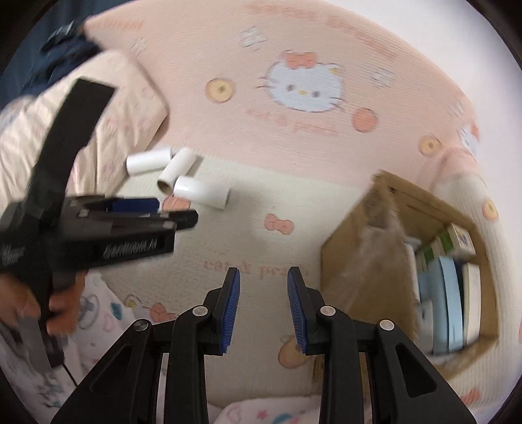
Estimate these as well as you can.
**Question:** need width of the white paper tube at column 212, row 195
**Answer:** ~0.042 m

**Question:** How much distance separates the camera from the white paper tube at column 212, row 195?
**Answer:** ~0.370 m

